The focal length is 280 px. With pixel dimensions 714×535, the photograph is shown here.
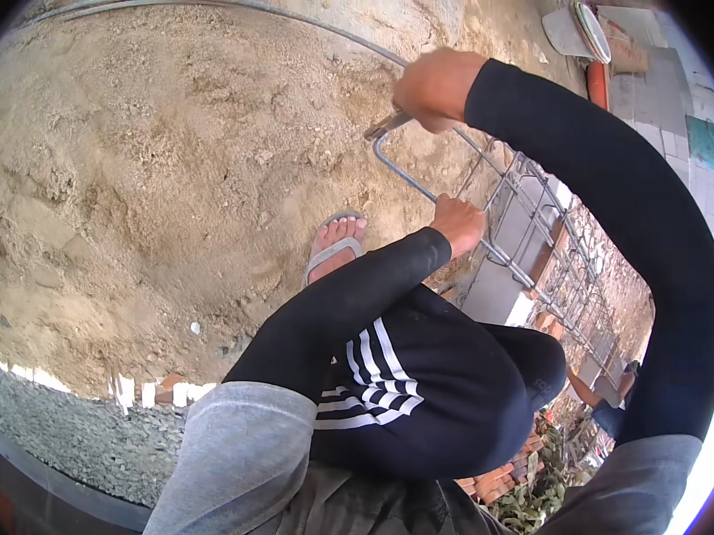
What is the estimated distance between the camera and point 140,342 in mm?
393

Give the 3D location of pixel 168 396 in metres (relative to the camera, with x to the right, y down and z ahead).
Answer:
(-0.431, 0.293, 0.466)

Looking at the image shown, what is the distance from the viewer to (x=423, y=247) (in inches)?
13.47

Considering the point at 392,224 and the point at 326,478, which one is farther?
the point at 392,224

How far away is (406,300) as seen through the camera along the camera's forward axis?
1.163 ft

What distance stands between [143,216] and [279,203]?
0.853ft

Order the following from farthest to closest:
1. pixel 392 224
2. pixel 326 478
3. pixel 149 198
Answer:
pixel 392 224 > pixel 149 198 > pixel 326 478

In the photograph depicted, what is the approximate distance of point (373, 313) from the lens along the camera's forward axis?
12.31 inches

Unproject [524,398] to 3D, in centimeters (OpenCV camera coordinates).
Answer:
(14.7, 11.0, 18.5)

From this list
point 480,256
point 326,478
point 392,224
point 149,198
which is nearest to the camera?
point 326,478

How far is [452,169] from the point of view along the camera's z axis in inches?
26.77

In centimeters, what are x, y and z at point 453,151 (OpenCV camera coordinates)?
(26.2, -31.5, 66.5)

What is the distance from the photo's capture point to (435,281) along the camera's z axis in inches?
30.47

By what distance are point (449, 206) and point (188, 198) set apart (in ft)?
1.361

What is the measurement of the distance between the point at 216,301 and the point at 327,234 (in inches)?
10.68

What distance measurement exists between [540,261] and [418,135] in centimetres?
46.1

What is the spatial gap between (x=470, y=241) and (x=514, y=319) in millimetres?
444

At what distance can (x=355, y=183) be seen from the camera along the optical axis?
1.934 ft

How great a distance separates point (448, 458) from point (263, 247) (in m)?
0.468

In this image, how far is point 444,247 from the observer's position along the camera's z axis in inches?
13.97

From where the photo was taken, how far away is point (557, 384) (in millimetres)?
310
